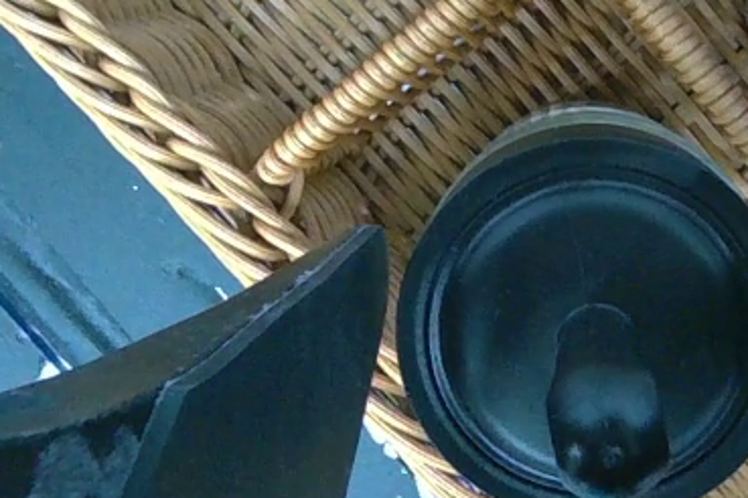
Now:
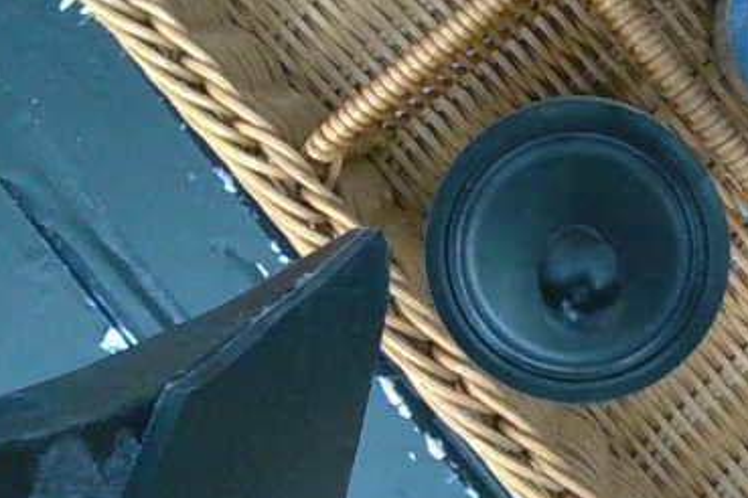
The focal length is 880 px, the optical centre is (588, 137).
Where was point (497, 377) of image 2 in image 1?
[495, 495]
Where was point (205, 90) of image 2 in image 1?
[130, 101]
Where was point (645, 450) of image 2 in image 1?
out of view
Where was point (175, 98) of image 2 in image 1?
[93, 112]
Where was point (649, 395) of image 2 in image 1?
hidden
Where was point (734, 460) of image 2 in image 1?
out of view
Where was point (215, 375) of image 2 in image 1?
on the gripper
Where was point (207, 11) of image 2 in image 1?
out of view
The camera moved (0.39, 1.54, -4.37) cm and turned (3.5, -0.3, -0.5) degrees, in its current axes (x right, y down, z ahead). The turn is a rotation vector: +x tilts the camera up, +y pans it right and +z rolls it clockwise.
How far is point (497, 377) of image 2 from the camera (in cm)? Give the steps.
Match in image 1: (495, 495)
Lens distortion: small
Without the rotation = (495, 495) rotated by (-3.5, 0.3, 0.5) degrees = (494, 558)
Shift in y = 558 - 377 = 181 px
Pixels from centre = 558 - 137 = 421 px
Depth = (focal length * move down - pixels from centre * move ahead) / shift = (880 * 1.54 - 421 * (-4.37)) / 181 = (1355.2 - (-1839.77)) / 181 = 3194.97 / 181 = 17.7 cm
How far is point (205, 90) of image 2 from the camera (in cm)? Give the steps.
Match in image 1: (130, 101)
Lens distortion: small
Without the rotation = (130, 101) rotated by (-3.5, 0.3, 0.5) degrees = (136, 151)
Shift in x = 136 - 205 = -69 px
Pixels from centre = 136 - 588 = -452 px
Depth = (focal length * move right - pixels from centre * move ahead) / shift = (880 * 0.39 - (-452) * (-4.37)) / (-69) = (343.2 - 1975.24) / (-69) = -1632.04 / (-69) = 23.7 cm
